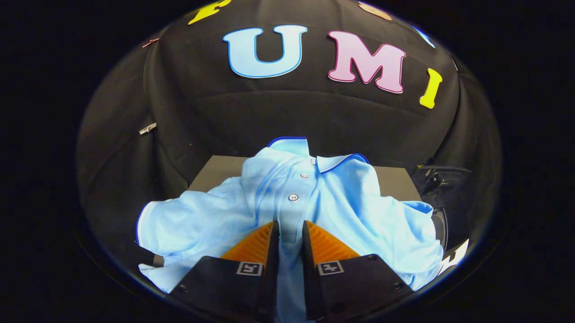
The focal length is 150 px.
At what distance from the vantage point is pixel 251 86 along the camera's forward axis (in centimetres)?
51.5

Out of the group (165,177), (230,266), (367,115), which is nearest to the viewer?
(230,266)

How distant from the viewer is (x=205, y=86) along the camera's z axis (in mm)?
496

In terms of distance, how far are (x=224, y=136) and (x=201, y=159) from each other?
0.299 metres

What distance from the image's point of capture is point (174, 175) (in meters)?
0.814

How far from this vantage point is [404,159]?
751mm

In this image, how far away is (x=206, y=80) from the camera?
474 millimetres

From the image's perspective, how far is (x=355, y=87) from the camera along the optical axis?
1.607 ft

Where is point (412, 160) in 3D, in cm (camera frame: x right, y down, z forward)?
(84.4, -5.5, 75.5)

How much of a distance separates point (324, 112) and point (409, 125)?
0.511 m

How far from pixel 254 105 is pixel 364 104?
49.7cm

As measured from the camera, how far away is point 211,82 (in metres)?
0.483

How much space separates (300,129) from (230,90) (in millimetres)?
388

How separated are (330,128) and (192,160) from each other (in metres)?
0.892

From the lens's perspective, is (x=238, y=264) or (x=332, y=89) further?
(x=332, y=89)

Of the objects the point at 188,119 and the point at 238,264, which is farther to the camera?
the point at 188,119

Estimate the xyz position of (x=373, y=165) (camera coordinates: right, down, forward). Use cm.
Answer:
(51.7, -1.4, 80.8)

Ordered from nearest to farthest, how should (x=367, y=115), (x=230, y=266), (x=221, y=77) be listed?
(x=230, y=266)
(x=221, y=77)
(x=367, y=115)

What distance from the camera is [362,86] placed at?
48.0cm

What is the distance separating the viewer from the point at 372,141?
0.682 metres

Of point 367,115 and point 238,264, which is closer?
point 238,264

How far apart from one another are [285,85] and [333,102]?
0.218 metres

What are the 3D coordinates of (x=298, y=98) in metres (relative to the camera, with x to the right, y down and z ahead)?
(0.032, -0.331, 0.554)
